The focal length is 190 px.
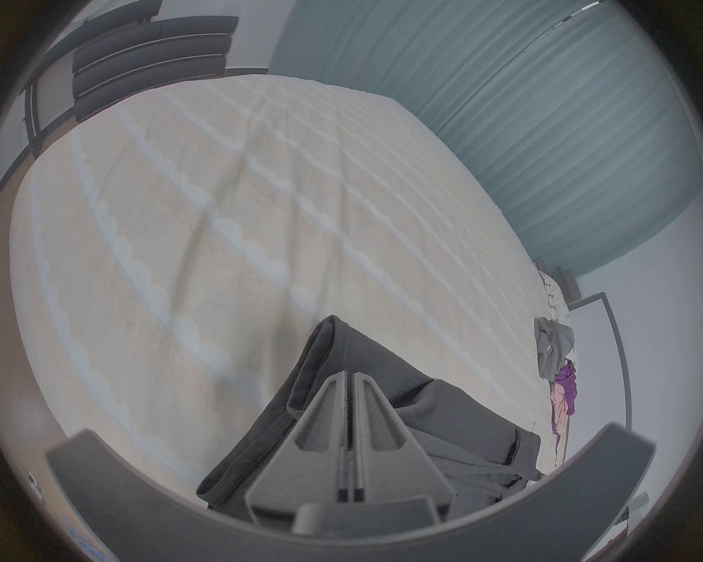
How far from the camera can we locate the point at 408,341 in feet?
0.62

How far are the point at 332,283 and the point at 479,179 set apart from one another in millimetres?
1519

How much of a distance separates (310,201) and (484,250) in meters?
0.44

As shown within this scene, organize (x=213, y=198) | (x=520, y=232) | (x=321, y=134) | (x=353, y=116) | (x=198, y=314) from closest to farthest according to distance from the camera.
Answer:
1. (x=198, y=314)
2. (x=213, y=198)
3. (x=321, y=134)
4. (x=353, y=116)
5. (x=520, y=232)

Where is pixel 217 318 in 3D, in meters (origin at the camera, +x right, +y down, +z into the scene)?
(-0.091, 0.026, 0.114)

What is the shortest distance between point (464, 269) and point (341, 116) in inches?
15.89

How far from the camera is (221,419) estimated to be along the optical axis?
9.1 centimetres

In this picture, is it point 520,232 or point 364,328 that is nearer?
point 364,328

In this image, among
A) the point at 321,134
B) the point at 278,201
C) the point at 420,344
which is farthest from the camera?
the point at 321,134

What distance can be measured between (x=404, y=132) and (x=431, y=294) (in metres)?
0.57

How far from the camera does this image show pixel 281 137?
0.21m

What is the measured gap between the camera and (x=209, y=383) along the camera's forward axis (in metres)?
0.10

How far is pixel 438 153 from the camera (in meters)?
0.63

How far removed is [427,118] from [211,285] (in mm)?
1533

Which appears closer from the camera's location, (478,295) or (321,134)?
(321,134)

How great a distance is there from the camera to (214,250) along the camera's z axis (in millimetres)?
127

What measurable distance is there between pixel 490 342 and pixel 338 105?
613 millimetres

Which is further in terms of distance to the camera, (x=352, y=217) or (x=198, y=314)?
(x=352, y=217)

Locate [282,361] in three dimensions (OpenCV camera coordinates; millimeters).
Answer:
(-48, 57, 126)

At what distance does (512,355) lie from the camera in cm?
31.4

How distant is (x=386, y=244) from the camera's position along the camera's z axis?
8.92 inches

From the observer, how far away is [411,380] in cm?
15.3

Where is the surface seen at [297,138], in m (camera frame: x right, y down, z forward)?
(-0.076, -0.205, 0.229)
